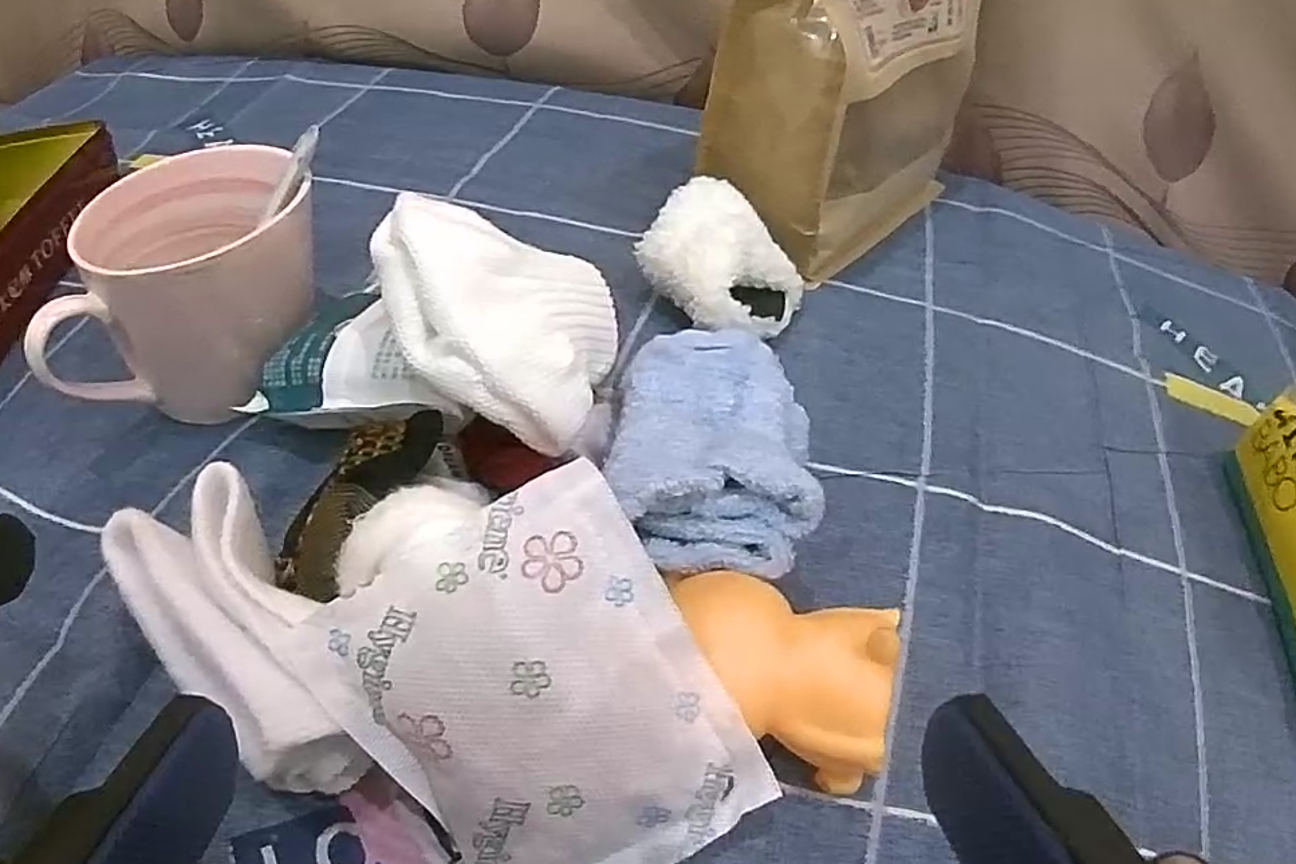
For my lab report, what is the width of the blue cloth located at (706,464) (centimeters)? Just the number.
5.4

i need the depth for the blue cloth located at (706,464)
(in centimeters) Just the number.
21.3

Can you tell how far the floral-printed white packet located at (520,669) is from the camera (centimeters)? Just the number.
17.4

